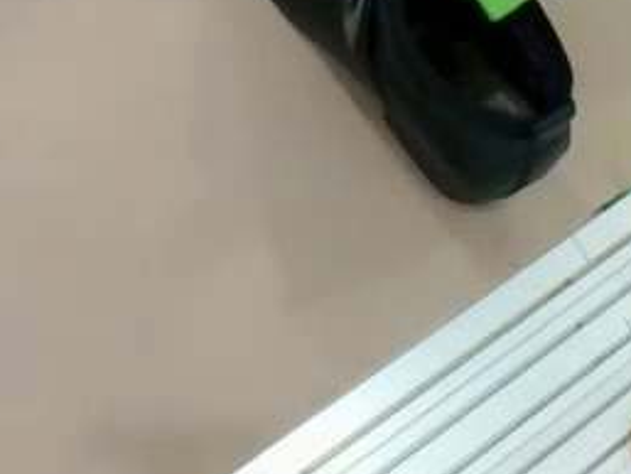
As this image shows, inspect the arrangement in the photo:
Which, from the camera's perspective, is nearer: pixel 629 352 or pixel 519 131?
pixel 519 131

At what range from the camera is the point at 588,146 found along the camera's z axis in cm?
50.5

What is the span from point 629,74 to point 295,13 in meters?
0.21

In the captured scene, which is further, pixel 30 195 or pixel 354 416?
pixel 354 416

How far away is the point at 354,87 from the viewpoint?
490 mm

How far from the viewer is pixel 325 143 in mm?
481

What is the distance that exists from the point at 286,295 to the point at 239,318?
0.03 m

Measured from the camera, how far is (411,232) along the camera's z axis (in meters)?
0.48

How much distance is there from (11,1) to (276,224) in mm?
196

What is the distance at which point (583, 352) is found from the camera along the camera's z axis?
2.049 ft

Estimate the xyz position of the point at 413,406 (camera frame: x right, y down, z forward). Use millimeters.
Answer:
(67, 115, 600)

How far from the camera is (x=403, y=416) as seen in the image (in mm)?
598

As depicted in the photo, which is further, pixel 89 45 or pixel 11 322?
pixel 89 45

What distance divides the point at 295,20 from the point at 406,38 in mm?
84

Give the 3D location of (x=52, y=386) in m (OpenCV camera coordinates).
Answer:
(-0.134, 0.073, 0.436)

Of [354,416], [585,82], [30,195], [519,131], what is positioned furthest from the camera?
[354,416]

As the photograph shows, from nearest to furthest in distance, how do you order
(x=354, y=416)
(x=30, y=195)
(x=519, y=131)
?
1. (x=519, y=131)
2. (x=30, y=195)
3. (x=354, y=416)

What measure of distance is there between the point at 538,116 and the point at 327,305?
0.14 m

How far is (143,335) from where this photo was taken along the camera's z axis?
0.45 meters

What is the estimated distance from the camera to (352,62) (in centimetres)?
44.9

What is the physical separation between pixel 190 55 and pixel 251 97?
4.1 centimetres

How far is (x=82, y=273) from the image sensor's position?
44.9cm

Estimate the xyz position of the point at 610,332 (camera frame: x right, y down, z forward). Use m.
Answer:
(0.216, 0.068, 0.631)
